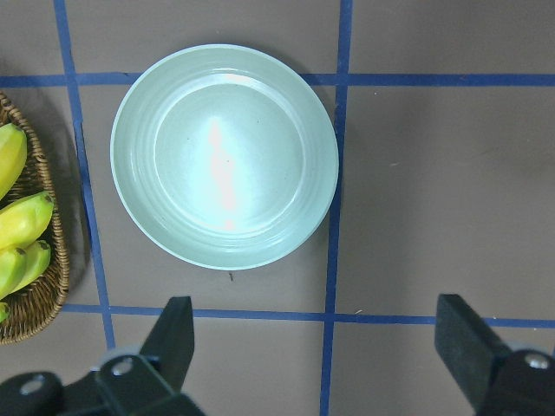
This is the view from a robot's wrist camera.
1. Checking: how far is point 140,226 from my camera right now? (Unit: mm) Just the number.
367
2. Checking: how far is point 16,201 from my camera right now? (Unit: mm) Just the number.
336
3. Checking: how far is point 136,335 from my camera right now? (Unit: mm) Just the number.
442
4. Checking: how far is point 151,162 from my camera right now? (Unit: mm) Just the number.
367
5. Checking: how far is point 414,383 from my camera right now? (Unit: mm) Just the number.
442
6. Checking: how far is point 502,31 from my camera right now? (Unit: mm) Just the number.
327
